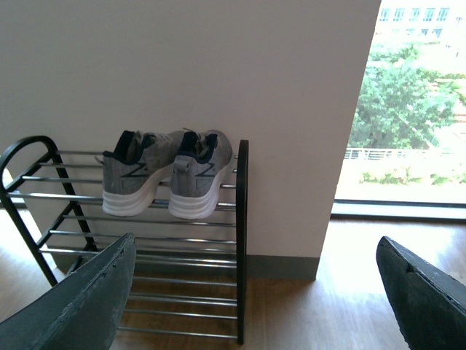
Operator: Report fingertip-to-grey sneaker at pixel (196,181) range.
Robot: The separation between the fingertips and the grey sneaker at pixel (196,181) measures 35.2 cm.
